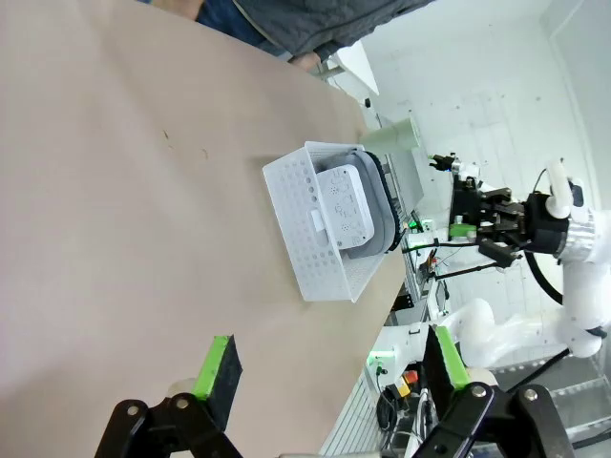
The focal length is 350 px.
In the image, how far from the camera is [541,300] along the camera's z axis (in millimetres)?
2769

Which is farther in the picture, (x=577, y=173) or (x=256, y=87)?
(x=577, y=173)

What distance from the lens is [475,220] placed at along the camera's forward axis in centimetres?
47.0

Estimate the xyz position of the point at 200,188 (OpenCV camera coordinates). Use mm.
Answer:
(-106, -46, 338)

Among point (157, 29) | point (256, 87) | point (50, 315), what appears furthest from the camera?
point (256, 87)

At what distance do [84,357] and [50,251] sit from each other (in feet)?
0.245

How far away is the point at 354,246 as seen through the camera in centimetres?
57.8

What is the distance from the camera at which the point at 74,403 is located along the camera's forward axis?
0.172 m

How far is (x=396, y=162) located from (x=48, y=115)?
1.864 meters

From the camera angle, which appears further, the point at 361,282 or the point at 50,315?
the point at 361,282

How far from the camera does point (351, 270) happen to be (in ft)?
1.867

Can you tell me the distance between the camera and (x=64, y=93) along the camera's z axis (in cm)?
20.8

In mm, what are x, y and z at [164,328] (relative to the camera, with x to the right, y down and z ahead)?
(-115, 77, 260)

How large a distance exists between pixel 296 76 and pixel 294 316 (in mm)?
460

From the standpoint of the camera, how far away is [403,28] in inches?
109.37

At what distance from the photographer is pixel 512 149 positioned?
265.0 cm

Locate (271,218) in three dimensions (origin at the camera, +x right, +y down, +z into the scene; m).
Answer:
(-0.044, -0.021, 0.448)

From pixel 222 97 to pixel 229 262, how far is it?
0.208 metres

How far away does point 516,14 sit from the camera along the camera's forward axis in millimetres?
2234

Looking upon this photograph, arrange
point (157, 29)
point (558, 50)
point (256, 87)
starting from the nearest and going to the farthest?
point (157, 29), point (256, 87), point (558, 50)

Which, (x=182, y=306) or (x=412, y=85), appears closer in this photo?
(x=182, y=306)

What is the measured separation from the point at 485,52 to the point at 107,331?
3359 mm

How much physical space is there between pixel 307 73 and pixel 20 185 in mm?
641
